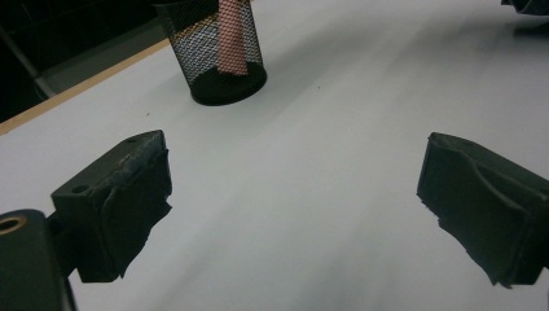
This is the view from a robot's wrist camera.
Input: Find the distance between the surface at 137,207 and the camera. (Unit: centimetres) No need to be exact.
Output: 8 centimetres
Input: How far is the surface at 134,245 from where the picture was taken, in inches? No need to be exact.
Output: 3 inches
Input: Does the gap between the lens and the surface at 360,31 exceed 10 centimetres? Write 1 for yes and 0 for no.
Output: 1
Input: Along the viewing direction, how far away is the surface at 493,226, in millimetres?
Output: 67 millimetres
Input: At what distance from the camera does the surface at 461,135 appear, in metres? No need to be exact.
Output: 0.19 metres
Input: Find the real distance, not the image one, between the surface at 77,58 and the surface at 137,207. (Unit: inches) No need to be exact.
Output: 70 inches
